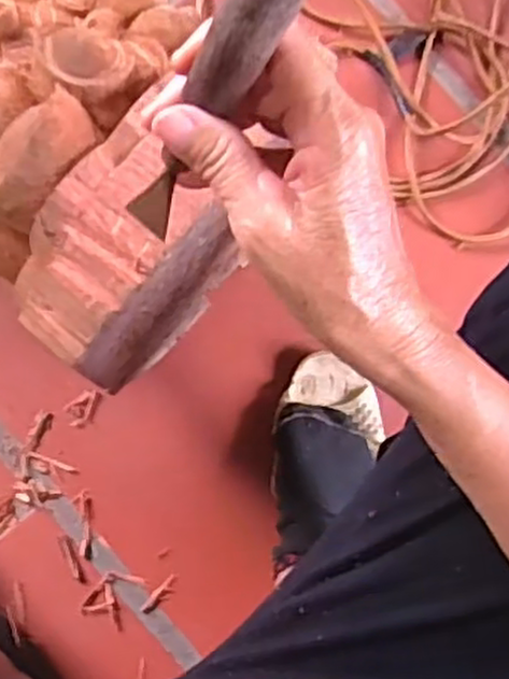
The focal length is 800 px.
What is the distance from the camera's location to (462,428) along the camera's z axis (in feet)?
1.052

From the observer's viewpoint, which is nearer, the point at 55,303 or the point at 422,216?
the point at 55,303

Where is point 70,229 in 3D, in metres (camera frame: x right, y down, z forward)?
(-0.094, -0.055, 0.416)

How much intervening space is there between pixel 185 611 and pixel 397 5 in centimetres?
57.1

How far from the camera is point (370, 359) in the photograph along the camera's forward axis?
313 millimetres

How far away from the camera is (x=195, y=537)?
2.188 ft

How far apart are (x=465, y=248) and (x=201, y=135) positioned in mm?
475

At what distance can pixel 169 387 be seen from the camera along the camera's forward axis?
2.292ft

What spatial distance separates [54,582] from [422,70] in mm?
560

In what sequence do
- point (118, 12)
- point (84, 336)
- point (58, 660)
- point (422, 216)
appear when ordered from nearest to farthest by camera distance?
point (84, 336) < point (118, 12) < point (58, 660) < point (422, 216)

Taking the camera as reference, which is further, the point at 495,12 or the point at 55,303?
the point at 495,12

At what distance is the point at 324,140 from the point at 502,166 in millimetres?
517

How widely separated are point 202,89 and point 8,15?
21.5cm

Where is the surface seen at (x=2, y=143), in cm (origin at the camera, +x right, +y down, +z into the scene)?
(-13.2, -10.1, 43.2)

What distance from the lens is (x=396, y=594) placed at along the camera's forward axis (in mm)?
419

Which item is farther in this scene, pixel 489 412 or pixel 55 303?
pixel 55 303

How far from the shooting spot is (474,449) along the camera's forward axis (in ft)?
1.064

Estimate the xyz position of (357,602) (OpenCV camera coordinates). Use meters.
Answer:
(0.057, 0.144, 0.428)

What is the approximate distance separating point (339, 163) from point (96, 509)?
46.7cm

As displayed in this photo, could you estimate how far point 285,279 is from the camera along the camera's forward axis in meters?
0.297

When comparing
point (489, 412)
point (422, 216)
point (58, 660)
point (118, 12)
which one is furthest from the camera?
point (422, 216)

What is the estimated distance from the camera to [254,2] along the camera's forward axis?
0.252 meters

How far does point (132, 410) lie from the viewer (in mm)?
690
